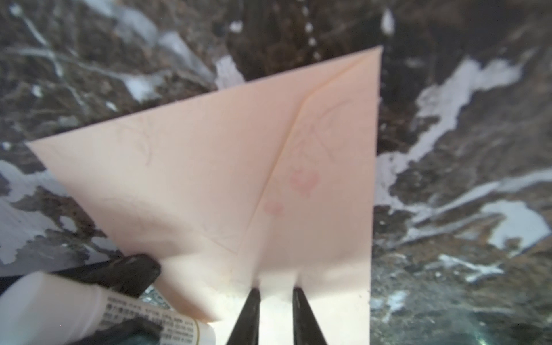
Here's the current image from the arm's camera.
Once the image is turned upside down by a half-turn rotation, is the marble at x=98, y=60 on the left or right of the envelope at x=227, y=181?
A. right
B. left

A. right

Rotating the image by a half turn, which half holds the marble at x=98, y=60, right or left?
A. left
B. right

B. right

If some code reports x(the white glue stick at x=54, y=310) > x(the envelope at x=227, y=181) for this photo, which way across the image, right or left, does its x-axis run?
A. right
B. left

B. left

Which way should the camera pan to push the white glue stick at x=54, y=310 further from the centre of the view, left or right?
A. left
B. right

B. right

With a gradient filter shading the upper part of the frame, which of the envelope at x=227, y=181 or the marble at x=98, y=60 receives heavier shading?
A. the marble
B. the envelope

A. the marble

